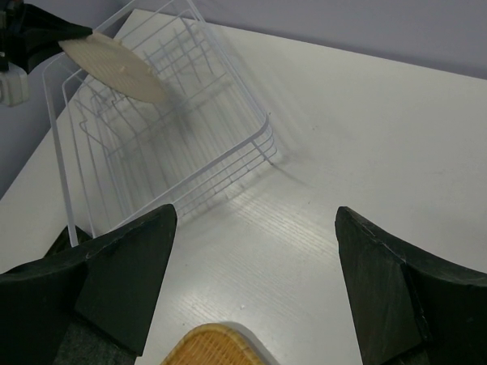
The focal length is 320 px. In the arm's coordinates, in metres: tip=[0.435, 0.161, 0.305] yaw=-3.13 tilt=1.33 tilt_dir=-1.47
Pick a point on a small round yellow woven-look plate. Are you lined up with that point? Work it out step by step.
Small round yellow woven-look plate: pixel (211, 346)
Spot straight below the gripper: (341, 279)
Offset right in the picture ≈ -0.167 m
Offset up in the picture ≈ -0.078 m
Picture right, in the arm's axes = (cos(yaw), sin(yaw)) = (cos(-3.13), sin(-3.13)) = (-1.000, -0.012)
Picture up, in the arm's axes = (-sin(yaw), cos(yaw)) = (0.012, -1.000)
Move = offset right × picture right + offset up × picture up = -0.167 × (-1.000, -0.012) + (-0.078) × (0.012, -1.000) = (0.166, 0.080) m
Goal = tip + move = (0.435, 0.161) + (0.166, 0.080) = (0.601, 0.241) m
Length of the move = √(0.166² + 0.080²) = 0.184 m
Lined up (within 0.02 m)? 0.184 ≥ 0.02, so no
